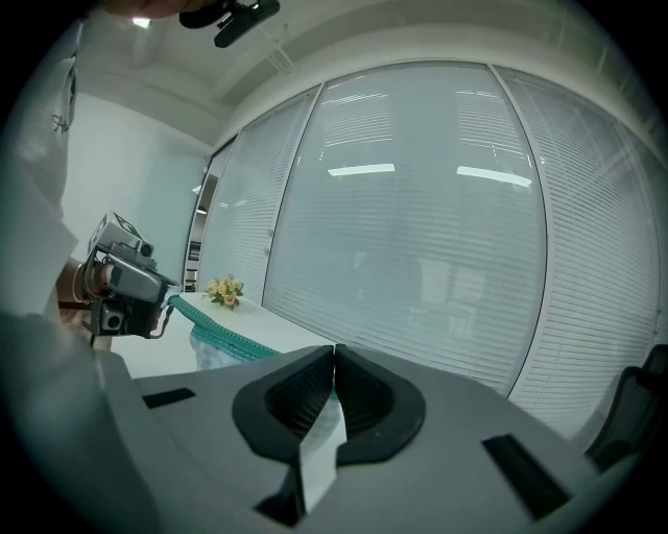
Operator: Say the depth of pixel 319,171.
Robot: about 26 inches
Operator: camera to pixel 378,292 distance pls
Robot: about 20 inches
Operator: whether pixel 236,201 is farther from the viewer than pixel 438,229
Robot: yep
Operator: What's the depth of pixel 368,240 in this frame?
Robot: about 21 inches
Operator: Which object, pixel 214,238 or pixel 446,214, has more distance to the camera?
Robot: pixel 214,238
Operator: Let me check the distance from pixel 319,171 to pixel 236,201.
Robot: about 29 inches
